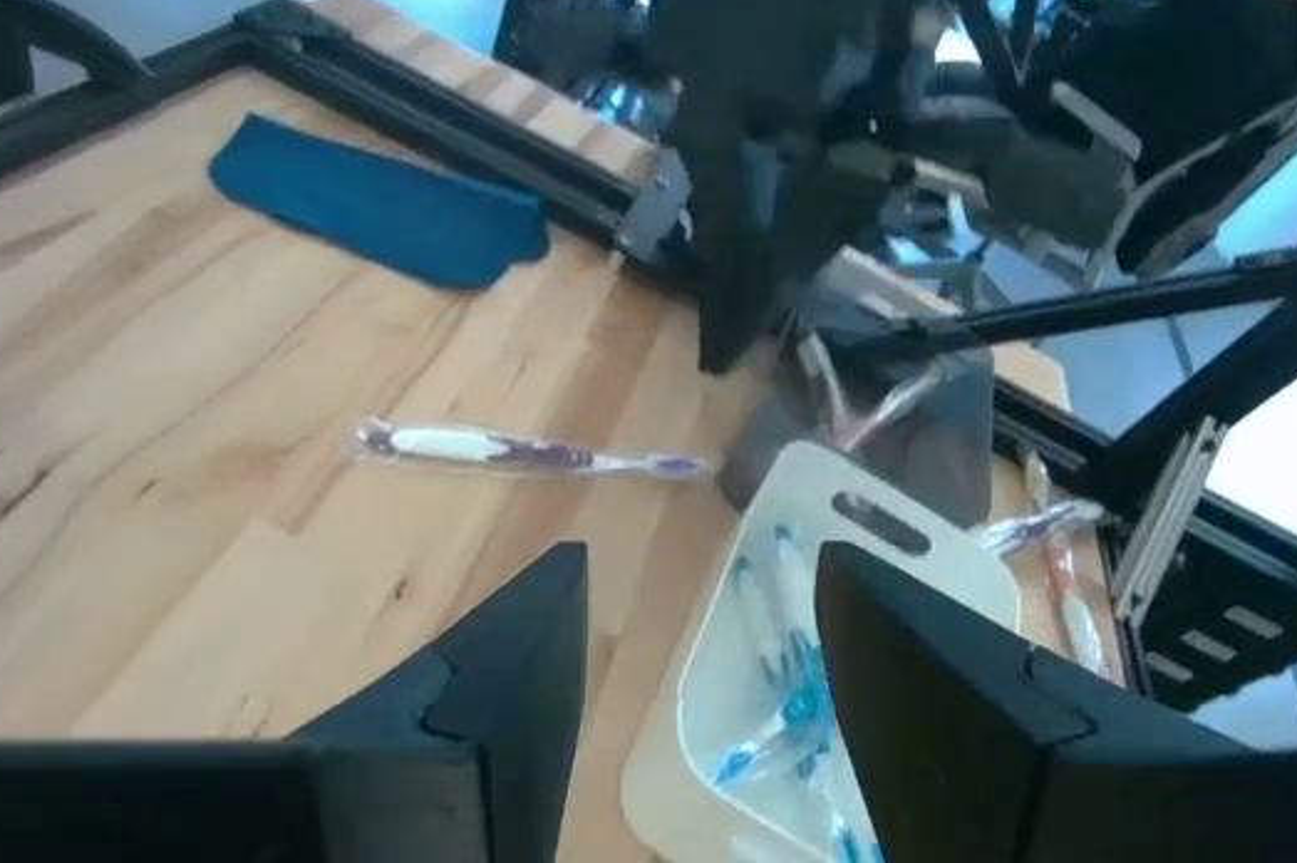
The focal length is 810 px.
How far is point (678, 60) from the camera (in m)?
0.18
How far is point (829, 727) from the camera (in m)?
0.37
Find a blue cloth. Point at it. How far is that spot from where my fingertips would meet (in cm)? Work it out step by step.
Where the fingertips would meet: pixel (717, 564), depth ≈ 11.0 cm
Blue cloth: pixel (447, 229), depth ≈ 53.6 cm
Forward = object depth - fingertip depth = 53.6 - 11.0 = 42.6 cm
Right of the fingertips ≈ -14.0 cm
Down from the fingertips ≈ -14.9 cm
Total distance = √(forward² + right² + down²) = √(42.6² + (-14.0)² + (-14.9)²) = 47.3 cm
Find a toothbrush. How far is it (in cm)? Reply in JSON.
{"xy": [435, 442], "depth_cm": 41.9}
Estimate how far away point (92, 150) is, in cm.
46.9
